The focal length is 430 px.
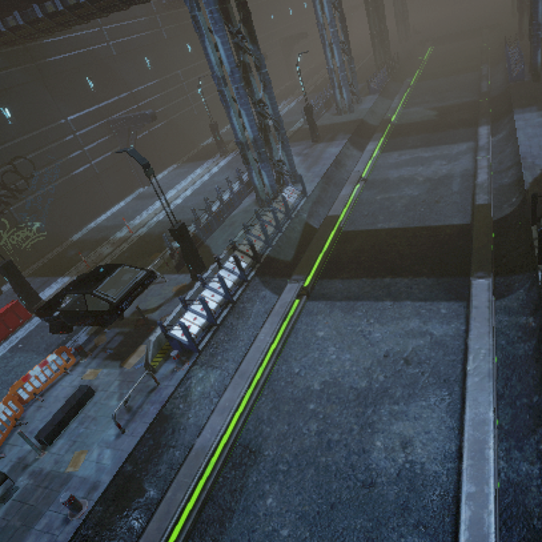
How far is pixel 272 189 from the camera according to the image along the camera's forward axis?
21089 millimetres

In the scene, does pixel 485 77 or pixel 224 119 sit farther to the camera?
pixel 224 119

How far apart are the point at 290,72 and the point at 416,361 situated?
1909 inches

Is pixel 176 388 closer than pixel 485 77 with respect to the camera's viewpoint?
Yes

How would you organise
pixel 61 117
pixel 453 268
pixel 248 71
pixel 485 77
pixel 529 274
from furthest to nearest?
pixel 485 77 > pixel 61 117 > pixel 248 71 > pixel 453 268 > pixel 529 274

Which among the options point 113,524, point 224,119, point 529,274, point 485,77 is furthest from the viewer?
point 224,119

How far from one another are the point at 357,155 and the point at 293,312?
15074mm

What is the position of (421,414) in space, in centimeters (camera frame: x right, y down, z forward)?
(394, 371, 1078)

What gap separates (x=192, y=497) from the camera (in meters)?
11.0

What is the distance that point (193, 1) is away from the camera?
1711cm

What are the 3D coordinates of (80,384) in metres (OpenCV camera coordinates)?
(-5.99, 3.61, 14.82)

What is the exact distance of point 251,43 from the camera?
19.7 metres

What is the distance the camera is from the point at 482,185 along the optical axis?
17751 mm

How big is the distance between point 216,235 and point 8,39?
14.2m

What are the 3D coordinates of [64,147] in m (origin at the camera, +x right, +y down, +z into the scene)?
(-11.97, -7.40, 26.69)

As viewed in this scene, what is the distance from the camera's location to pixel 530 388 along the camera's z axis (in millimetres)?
9817

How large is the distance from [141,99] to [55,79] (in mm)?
6463

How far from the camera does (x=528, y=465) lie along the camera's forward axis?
8.62m

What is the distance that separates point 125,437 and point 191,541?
3.25 metres

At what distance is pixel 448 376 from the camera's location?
37.4 feet

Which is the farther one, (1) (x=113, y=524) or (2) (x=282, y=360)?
(2) (x=282, y=360)

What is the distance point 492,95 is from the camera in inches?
1155

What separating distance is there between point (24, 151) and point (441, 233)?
22.3 m
